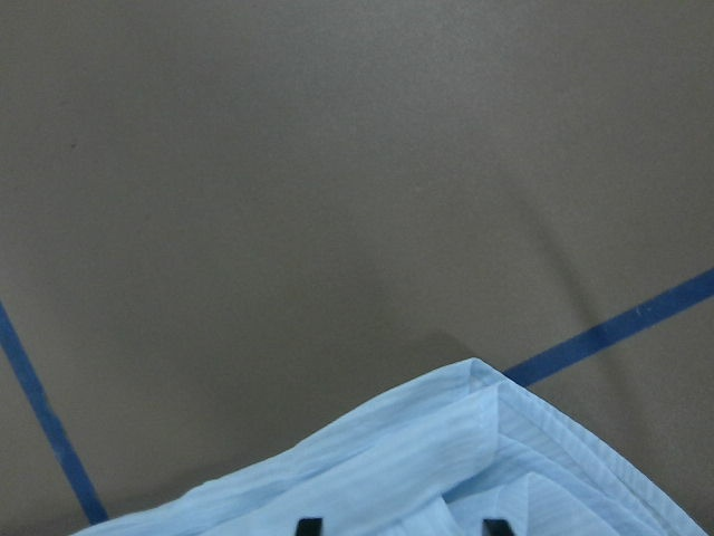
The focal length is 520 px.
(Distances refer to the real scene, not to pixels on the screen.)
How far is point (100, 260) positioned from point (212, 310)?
58 mm

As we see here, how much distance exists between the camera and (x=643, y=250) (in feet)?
0.660

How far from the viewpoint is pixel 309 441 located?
0.691ft

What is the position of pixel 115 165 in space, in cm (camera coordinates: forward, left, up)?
(23.4, 11.0, 4.6)

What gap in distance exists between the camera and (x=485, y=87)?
0.211 metres

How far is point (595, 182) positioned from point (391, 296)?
0.093 meters

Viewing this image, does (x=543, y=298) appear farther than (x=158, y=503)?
No

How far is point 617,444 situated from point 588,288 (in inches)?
2.44

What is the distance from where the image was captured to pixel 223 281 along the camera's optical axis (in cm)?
22.5

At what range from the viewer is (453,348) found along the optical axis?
0.209 meters

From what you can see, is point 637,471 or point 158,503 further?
point 158,503

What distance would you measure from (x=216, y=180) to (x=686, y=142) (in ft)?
0.635

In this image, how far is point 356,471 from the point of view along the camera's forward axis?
207 millimetres

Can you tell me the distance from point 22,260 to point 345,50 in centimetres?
17.6

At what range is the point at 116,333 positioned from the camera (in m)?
0.230

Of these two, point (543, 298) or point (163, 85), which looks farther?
point (163, 85)

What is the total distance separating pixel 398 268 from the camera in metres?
0.214

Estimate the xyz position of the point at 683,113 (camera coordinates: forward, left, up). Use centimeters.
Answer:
(20.3, -12.8, 6.0)

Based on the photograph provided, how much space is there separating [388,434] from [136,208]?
14.8 centimetres

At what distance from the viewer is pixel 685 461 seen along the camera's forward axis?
19.9 cm

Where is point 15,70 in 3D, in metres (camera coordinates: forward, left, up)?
(0.239, 0.160, 0.091)
